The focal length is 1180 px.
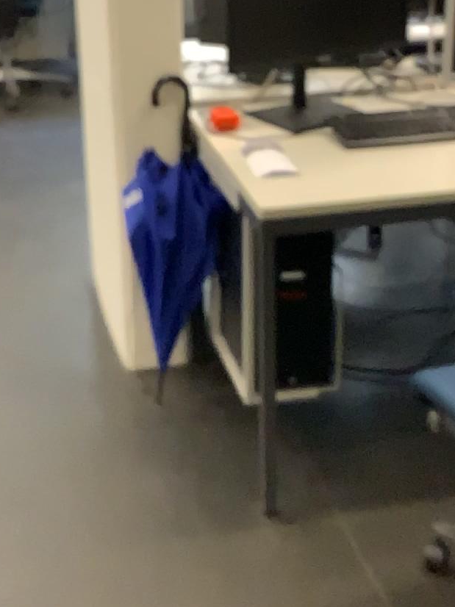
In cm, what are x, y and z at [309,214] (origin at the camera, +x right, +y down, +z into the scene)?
(17, -19, 247)

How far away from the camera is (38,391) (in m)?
3.24

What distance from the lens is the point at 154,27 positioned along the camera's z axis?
9.78ft

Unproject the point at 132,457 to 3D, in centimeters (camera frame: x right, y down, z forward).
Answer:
(-23, 37, 293)

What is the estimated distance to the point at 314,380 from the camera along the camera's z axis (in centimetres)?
287

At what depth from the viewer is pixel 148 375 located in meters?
3.32

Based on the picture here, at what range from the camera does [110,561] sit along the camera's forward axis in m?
2.54

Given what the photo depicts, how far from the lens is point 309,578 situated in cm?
249

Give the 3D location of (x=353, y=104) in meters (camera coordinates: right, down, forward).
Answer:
(0.32, -0.51, 3.00)

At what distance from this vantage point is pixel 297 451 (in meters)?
2.93

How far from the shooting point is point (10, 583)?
2483 millimetres

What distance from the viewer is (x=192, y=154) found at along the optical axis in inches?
117
